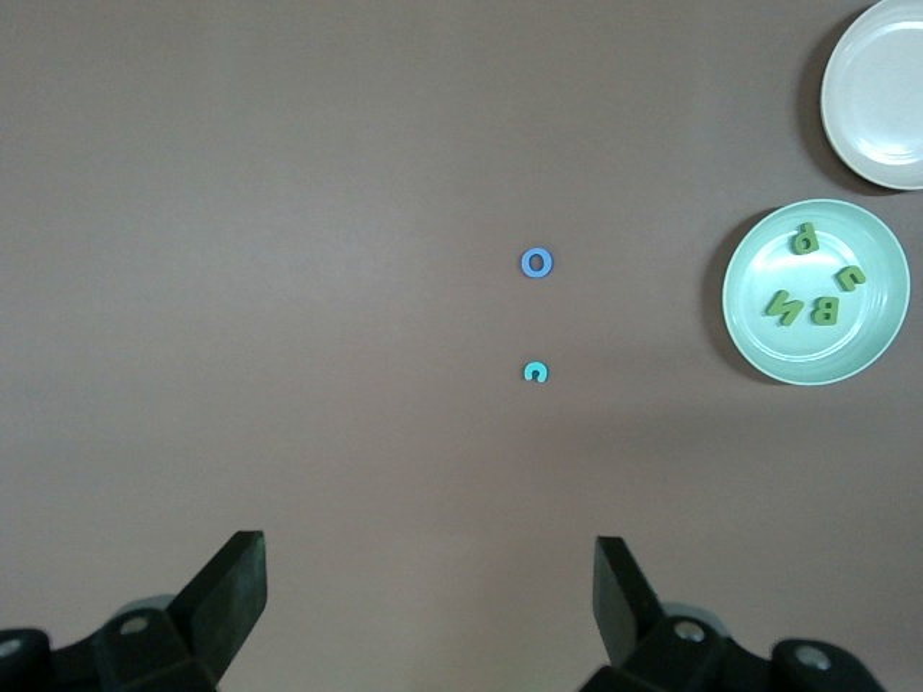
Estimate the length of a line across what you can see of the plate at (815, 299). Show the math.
True size ≈ 19.7 cm
Edges: (816, 201), (816, 384)
Size in pixels = 384 - 201 = 183 px
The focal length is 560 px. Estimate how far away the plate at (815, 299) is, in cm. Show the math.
Depth = focal length * true size / size in pixels = 560 * 19.7 / 183 = 60.3 cm
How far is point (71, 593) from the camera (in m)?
0.670
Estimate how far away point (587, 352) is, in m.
0.628
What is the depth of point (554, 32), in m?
0.594
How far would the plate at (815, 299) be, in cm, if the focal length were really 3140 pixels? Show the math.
Depth = focal length * true size / size in pixels = 3140 * 19.7 / 183 = 338.0 cm
